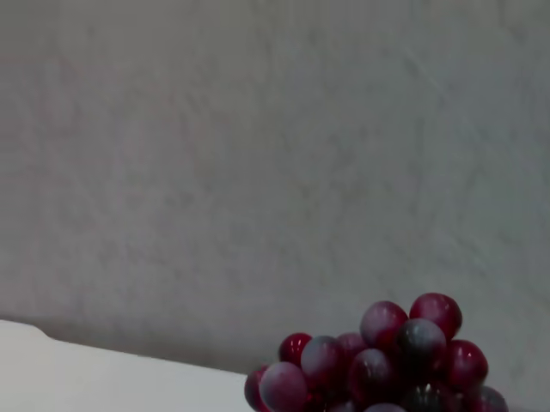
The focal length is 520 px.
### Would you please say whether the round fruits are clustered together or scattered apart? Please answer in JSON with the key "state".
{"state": "clustered together"}

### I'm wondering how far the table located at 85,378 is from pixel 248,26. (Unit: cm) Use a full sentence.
The distance separating pixel 248,26 and the table located at 85,378 is roughly 37.9 cm.

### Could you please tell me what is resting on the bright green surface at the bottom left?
The surface is white, not green.

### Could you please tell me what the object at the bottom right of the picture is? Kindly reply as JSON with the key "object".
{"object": "bunch of grapes"}

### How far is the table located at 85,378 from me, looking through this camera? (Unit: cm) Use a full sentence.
The range from the camera to the table located at 85,378 is 50.9 cm.

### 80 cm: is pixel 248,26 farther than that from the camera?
no

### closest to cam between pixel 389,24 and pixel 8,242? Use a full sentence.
Between pixel 389,24 and pixel 8,242, the one that comes first in depth is pixel 389,24.

